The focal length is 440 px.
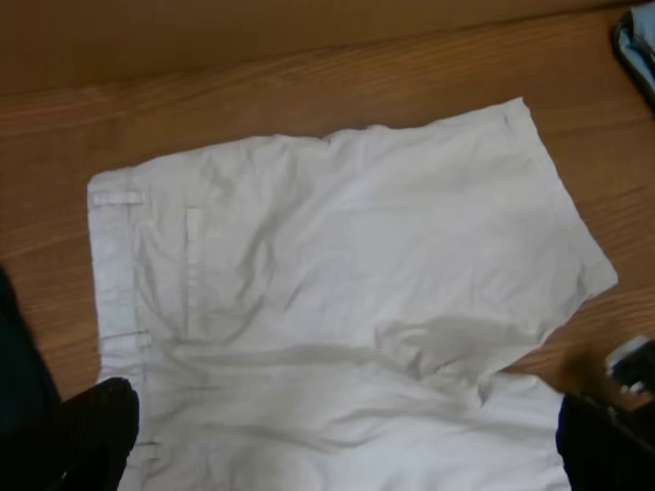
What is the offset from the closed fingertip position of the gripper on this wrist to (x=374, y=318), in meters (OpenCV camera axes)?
(0.046, 0.043, 0.374)

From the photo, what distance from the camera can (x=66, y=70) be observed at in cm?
46.6

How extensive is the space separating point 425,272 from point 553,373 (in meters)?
0.185

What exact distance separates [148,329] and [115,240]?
9.8cm

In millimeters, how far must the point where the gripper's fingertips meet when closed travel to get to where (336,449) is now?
374

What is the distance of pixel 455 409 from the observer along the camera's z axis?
1.478ft

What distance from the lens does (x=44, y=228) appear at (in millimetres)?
460

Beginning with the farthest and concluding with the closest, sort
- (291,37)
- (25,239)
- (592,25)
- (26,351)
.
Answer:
(592,25)
(291,37)
(25,239)
(26,351)

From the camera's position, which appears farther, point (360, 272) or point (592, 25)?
point (592, 25)

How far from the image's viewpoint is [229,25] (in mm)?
451

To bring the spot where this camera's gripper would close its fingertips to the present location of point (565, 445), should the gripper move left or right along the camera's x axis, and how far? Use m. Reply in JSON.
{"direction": "right", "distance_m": 0.046}

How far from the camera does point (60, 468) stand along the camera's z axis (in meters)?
0.074

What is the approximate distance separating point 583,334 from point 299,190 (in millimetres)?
367

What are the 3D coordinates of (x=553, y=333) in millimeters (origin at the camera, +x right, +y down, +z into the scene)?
(259, 101, 493)

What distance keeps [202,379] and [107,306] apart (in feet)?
0.394

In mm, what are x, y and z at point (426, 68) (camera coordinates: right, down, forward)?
(124, -221, 548)

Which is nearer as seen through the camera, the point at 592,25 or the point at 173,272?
the point at 173,272

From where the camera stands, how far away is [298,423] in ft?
1.424

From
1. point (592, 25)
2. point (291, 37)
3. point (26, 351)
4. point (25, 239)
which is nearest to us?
point (26, 351)

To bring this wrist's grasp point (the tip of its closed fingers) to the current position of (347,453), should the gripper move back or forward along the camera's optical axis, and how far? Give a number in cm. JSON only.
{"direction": "forward", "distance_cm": 33.5}

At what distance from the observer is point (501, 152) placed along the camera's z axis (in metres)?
0.532

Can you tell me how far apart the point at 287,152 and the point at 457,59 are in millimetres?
256

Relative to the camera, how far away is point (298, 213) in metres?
0.489

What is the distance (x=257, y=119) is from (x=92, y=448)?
0.466 m

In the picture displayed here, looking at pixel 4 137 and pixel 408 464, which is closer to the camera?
pixel 408 464

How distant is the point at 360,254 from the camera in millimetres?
485

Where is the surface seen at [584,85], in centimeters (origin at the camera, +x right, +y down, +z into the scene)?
(34.4, -21.4, 57.0)
